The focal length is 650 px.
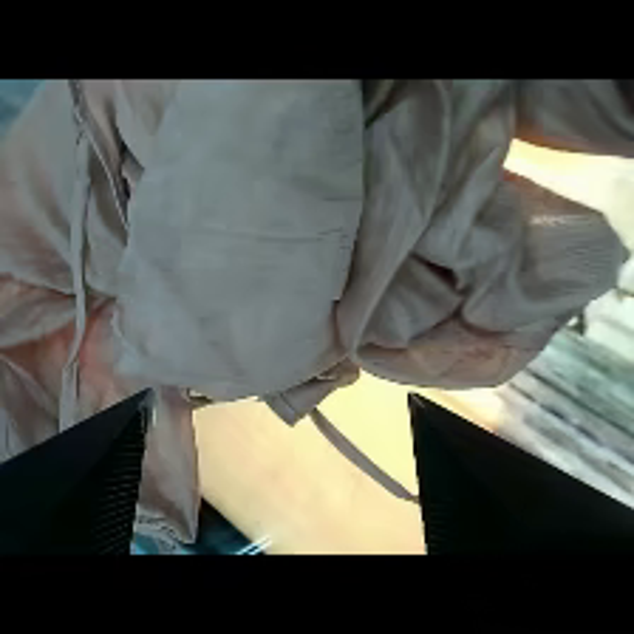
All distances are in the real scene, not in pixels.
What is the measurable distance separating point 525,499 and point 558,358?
7.36 inches

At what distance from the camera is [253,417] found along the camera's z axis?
360 mm

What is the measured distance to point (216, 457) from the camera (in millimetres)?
374

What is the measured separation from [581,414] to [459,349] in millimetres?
74

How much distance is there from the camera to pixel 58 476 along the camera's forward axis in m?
0.11

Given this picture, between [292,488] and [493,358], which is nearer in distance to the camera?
[493,358]

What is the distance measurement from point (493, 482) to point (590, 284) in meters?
0.14

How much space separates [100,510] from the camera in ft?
0.42

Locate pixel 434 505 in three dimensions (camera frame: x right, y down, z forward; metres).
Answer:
(0.036, 0.035, 0.146)

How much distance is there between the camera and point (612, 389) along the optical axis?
10.76 inches

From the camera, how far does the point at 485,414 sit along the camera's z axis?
299 mm

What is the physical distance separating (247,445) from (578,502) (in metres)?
0.26

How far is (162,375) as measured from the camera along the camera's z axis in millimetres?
247

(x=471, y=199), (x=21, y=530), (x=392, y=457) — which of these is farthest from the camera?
(x=392, y=457)

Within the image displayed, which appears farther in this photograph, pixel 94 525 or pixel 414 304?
pixel 414 304

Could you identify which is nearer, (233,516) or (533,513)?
(533,513)

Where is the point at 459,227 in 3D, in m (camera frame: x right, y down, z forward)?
(0.064, -0.043, 0.226)

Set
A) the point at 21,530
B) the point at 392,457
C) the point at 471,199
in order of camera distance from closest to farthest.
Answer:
the point at 21,530 < the point at 471,199 < the point at 392,457

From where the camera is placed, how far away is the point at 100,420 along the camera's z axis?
0.14m

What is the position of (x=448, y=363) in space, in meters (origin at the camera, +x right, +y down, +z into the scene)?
(0.067, 0.005, 0.249)

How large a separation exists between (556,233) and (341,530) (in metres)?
0.18

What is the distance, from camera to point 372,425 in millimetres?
326

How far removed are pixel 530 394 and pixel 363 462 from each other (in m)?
0.09
